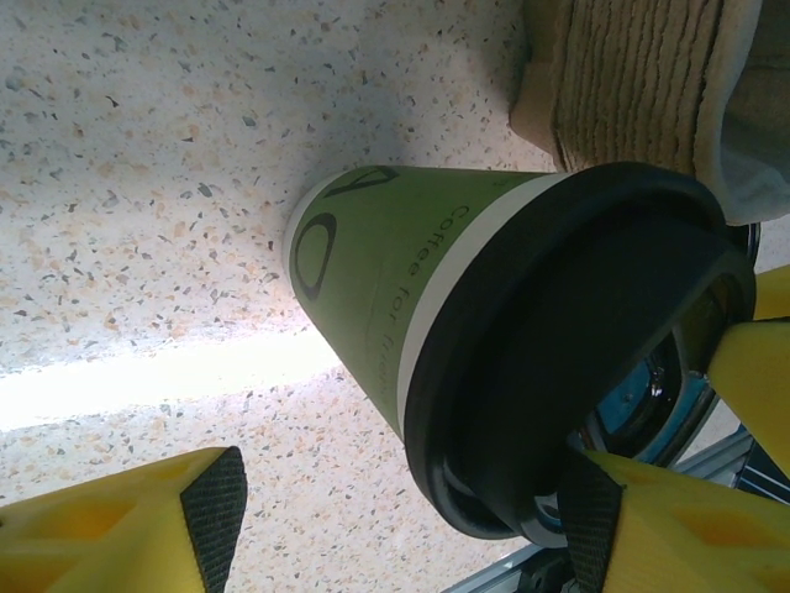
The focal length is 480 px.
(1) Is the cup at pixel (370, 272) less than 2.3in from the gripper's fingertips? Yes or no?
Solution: yes
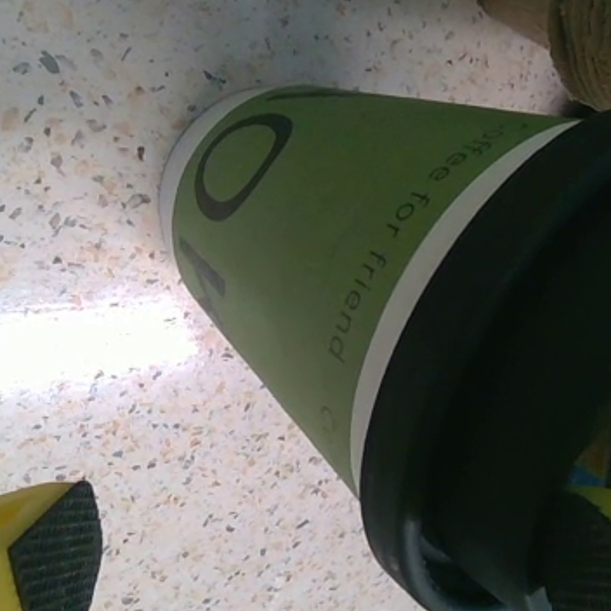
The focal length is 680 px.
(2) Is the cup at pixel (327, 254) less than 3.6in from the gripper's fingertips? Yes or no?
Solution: yes
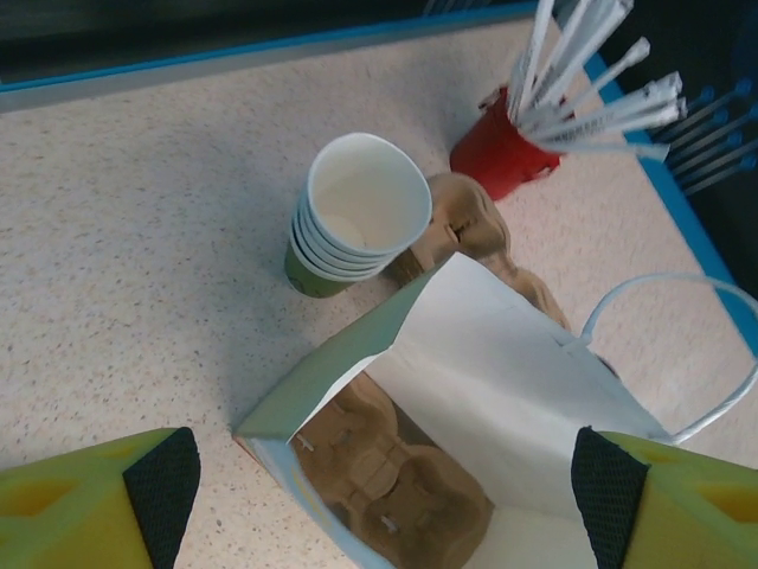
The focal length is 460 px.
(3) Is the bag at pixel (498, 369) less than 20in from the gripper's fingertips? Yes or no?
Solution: yes
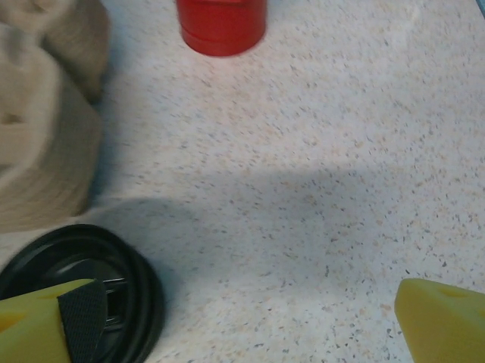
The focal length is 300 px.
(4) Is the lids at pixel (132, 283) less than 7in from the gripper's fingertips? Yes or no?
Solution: yes
